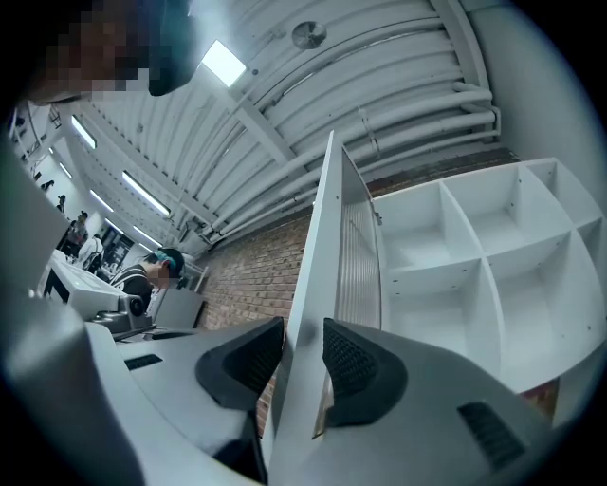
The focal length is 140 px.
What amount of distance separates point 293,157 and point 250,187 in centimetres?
80.5

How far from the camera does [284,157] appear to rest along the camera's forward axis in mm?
1198

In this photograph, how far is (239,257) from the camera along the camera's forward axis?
176.5cm

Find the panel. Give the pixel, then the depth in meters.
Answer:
[318, 286], 0.125 meters

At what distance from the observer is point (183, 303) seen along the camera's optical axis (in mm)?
1405

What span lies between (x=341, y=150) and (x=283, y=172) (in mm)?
962

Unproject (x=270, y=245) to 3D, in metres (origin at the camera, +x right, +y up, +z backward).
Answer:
(-0.337, 0.014, -1.449)

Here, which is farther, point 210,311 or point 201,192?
point 201,192

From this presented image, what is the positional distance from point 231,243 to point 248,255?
88.3 centimetres

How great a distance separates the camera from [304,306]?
0.363ft

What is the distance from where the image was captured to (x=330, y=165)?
20.8 centimetres

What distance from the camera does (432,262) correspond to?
11.45 inches

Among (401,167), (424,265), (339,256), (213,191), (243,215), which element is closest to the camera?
(339,256)

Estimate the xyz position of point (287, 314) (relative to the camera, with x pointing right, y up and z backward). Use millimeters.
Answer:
(-98, -426, -846)

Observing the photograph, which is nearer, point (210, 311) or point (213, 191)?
point (210, 311)

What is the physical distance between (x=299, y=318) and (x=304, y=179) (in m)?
1.24

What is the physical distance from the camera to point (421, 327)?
1.242 feet

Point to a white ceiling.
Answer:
[313, 96]

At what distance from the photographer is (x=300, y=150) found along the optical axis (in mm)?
1323
